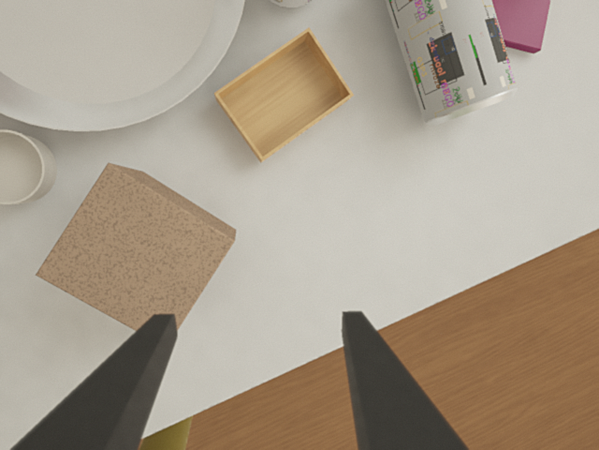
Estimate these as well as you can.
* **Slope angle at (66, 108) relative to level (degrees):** 42
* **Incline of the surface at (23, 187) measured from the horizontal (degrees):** 0
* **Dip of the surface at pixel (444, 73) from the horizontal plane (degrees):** 47
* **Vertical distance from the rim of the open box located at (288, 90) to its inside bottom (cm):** 1.9
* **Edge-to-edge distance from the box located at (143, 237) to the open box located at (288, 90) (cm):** 5.4
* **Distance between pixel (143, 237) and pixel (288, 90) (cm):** 16.2
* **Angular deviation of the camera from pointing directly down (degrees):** 9
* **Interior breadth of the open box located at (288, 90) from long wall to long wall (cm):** 5.4
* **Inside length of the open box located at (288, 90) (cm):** 8.0
